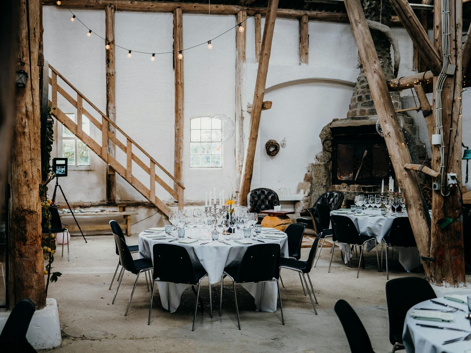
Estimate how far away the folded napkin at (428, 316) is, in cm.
266.8
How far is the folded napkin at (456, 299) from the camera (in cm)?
303.6
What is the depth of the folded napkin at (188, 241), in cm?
476.6
